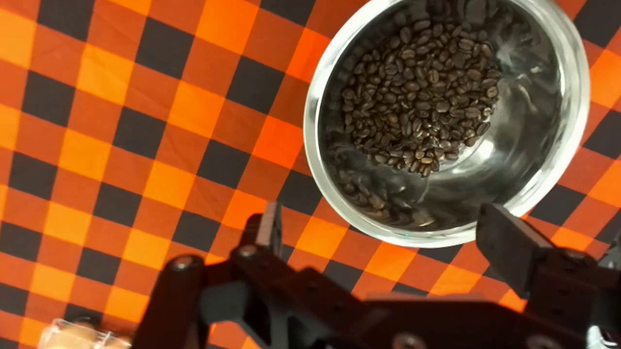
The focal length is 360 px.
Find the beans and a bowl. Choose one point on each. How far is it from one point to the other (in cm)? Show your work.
Beans: at (421, 97), depth ≈ 28.8 cm
Bowl: at (526, 145), depth ≈ 28.7 cm
Gap in the image plane ≈ 9.2 cm
Depth gap = 28.8 − 28.7 = 0.1 cm
Distance = √(gap in the image plane² + depth gap²) = √(9.2² + 0.1²) = 9.2 cm
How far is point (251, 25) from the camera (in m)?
0.293
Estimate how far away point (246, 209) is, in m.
0.356
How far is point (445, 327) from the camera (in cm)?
8.7
